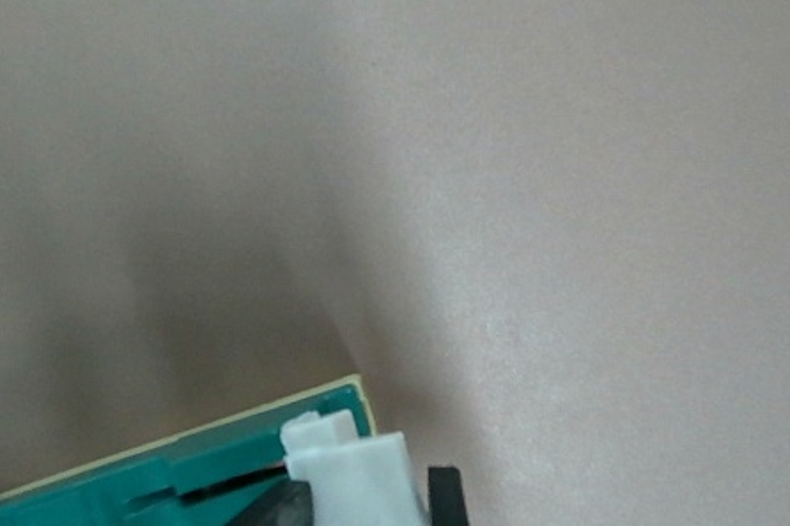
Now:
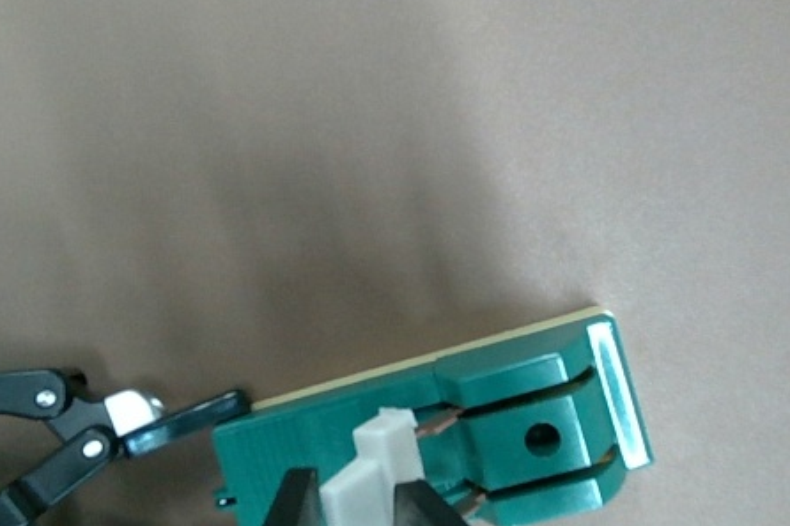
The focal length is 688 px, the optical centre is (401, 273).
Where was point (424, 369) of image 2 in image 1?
[162, 450]
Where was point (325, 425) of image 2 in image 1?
[44, 519]
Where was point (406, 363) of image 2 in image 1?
[158, 443]
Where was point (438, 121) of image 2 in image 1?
[191, 186]
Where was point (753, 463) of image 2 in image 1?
out of view
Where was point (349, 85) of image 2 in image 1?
[97, 150]
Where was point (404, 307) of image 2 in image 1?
[159, 382]
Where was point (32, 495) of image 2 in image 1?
out of view
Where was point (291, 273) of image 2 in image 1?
[35, 350]
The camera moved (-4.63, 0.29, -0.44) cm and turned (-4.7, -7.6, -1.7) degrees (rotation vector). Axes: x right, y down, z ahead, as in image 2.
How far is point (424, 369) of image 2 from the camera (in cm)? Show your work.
Match in image 1: (162, 450)
Lens distortion: small
With the camera's turn undone = (162, 450) rotated by (4.7, 7.6, 1.7) degrees = (259, 380)
Parallax in x = 259 - 424 = -165 px
Pixels from centre = 259 - 401 = -142 px
Depth = (focal length · move right - pixels from centre · move ahead) / parallax = (688 · (-4.63) - (-142) · (-0.44)) / (-165) = (-3185.44 - 62.48) / (-165) = -3247.92 / (-165) = 19.7 cm
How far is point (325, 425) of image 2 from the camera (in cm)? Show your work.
Match in image 1: (44, 519)
Lens distortion: small
With the camera's turn undone = (44, 519) rotated by (4.7, 7.6, 1.7) degrees = (154, 437)
Parallax in x = 154 - 325 = -171 px
Pixels from centre = 154 - 401 = -247 px
Depth = (focal length · move right - pixels from centre · move ahead) / parallax = (688 · (-4.63) - (-247) · (-0.44)) / (-171) = (-3185.44 - 108.68) / (-171) = -3294.12 / (-171) = 19.3 cm
